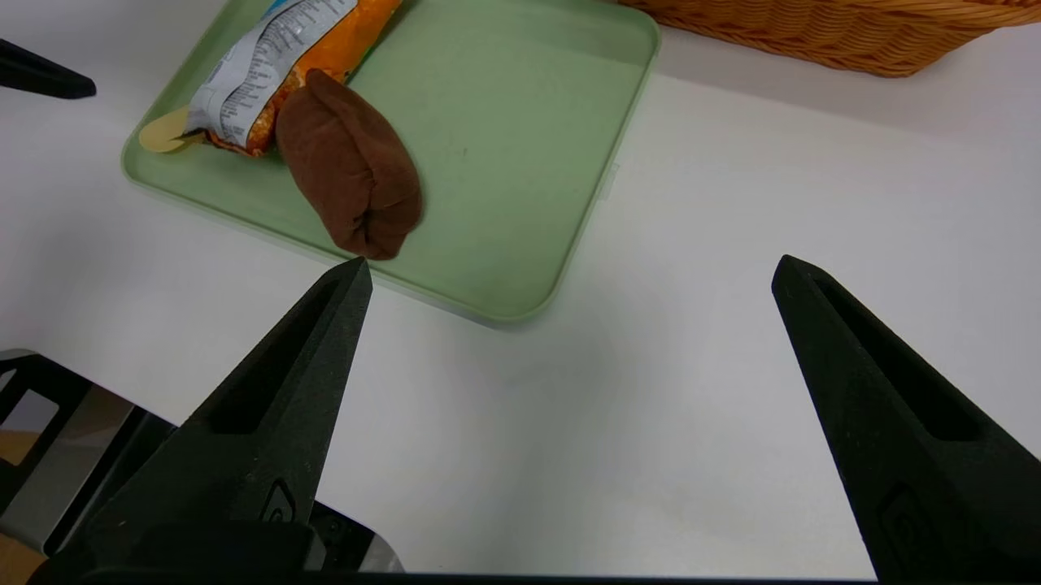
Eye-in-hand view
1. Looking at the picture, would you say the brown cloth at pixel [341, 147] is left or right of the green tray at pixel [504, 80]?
left
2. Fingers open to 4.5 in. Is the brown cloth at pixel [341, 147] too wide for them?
nope
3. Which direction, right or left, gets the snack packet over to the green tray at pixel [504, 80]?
right
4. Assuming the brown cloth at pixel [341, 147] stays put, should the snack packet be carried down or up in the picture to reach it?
down
